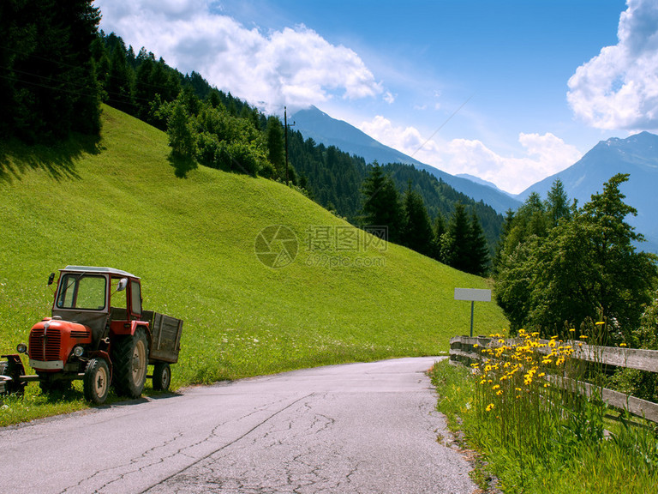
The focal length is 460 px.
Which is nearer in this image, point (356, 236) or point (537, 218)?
point (356, 236)

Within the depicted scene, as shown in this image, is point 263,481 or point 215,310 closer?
point 263,481

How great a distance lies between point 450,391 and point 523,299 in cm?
4703

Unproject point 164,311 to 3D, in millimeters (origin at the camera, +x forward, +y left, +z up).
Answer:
(27010, 9695, -3820)

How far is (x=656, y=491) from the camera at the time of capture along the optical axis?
12.8 ft

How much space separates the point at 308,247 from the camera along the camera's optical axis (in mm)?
55216

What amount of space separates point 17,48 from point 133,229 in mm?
19060

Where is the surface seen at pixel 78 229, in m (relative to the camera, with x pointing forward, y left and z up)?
(37.99, 20.89, 1.46)

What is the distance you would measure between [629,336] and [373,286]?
27213 millimetres

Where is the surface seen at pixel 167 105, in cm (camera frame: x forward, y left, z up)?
(7835, 2768, 2428)

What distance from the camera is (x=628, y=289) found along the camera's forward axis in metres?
32.5

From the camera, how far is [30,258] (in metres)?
29.0

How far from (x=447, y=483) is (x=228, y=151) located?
6806 cm

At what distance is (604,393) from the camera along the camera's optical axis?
556 centimetres

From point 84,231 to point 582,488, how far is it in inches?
1614

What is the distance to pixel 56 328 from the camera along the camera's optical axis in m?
9.57

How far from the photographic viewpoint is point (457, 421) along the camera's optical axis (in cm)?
809

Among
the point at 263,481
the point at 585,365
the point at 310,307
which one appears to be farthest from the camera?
the point at 310,307

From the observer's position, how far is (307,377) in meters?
17.3

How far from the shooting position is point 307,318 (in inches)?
1445

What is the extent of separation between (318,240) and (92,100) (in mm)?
32428

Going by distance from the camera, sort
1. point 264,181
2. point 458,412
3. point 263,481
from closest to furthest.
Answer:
point 263,481, point 458,412, point 264,181
